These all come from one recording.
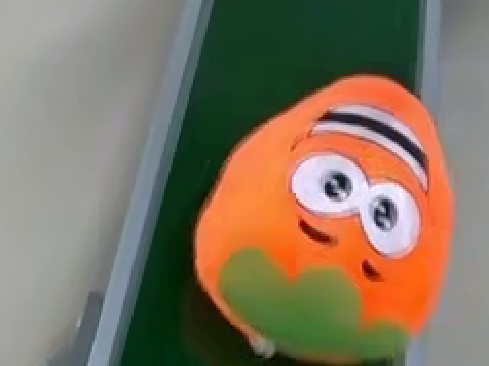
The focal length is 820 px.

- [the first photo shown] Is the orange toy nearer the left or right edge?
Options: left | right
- right
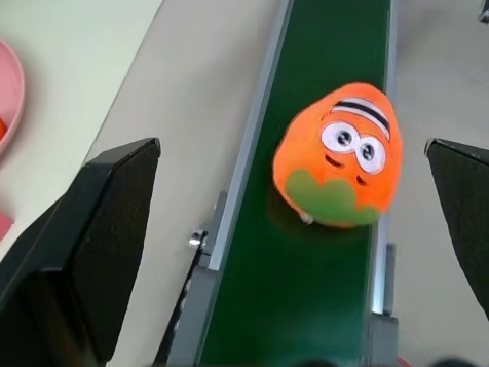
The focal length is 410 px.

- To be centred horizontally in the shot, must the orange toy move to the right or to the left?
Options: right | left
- left
